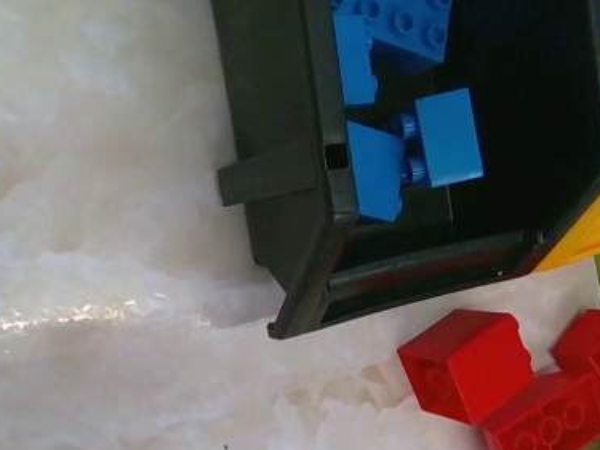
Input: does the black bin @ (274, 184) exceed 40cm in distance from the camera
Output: no
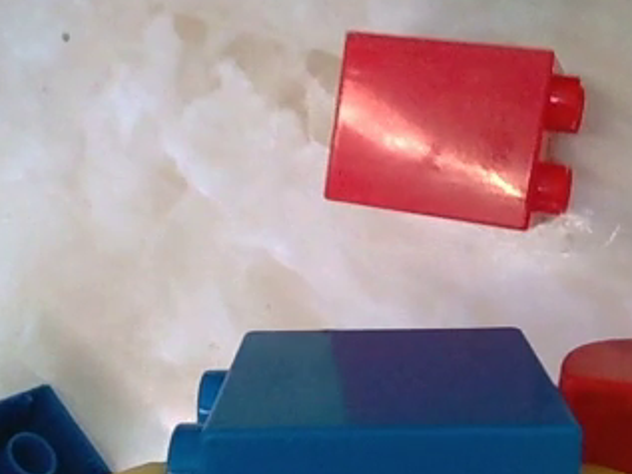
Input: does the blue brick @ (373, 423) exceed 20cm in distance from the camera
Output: no
